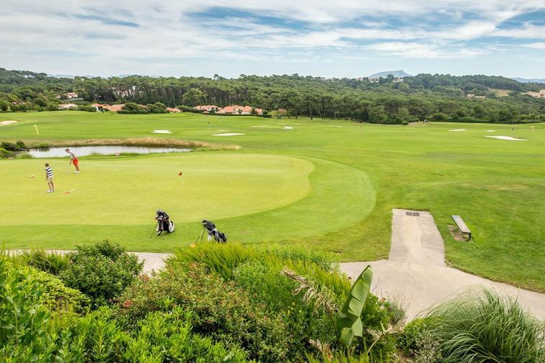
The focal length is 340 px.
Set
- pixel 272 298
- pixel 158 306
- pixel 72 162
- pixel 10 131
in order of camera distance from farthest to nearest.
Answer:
pixel 10 131
pixel 72 162
pixel 272 298
pixel 158 306

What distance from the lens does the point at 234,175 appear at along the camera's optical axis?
795 inches

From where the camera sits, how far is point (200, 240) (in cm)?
1141

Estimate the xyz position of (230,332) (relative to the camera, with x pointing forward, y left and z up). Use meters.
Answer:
(4.62, 0.54, -2.05)

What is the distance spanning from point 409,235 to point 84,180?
17262 mm

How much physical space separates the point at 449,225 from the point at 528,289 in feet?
16.2

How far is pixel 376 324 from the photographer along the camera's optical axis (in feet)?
17.7

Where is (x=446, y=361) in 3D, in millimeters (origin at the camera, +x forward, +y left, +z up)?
(4753, -2613, -2701)

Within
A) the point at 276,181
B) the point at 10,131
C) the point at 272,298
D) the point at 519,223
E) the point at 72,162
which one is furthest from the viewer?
the point at 10,131

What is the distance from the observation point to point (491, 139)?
134 ft

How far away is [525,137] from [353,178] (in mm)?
38709

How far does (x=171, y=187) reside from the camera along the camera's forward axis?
1784 cm

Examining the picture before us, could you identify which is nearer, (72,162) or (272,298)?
(272,298)

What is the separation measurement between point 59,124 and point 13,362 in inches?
2830

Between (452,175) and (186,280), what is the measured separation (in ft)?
66.8

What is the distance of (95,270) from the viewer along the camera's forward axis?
23.4 feet

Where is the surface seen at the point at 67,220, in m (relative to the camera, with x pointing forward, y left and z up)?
(13.54, 7.54, -1.46)

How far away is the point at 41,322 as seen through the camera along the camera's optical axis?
3.18 metres

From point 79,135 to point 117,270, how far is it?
170 ft

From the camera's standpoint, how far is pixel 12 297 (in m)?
3.33

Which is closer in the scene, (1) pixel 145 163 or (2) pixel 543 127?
(1) pixel 145 163

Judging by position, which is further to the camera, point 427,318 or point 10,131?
point 10,131

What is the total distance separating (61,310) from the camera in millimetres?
5535
